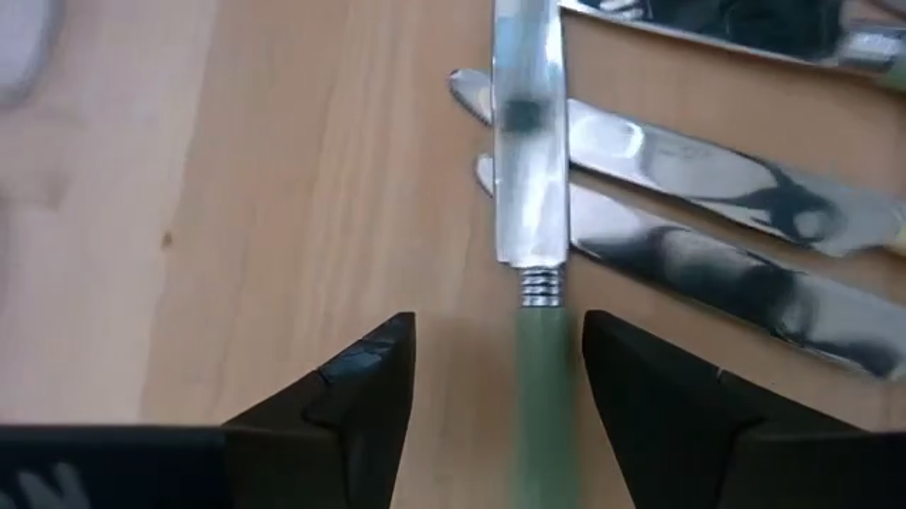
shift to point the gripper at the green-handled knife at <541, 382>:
1.0cm to the right, 0.9cm down
